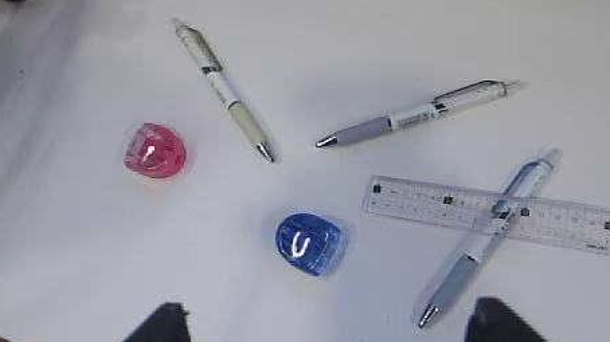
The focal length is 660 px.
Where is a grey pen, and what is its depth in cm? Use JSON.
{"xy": [534, 173], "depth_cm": 43.5}
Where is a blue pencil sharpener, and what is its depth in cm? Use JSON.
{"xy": [307, 239], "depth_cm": 43.4}
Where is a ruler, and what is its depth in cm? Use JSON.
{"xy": [573, 225], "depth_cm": 42.3}
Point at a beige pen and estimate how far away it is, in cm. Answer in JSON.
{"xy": [194, 39], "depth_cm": 51.0}
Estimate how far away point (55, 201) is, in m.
0.499
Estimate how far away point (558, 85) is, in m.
0.459
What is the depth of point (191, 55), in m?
0.512
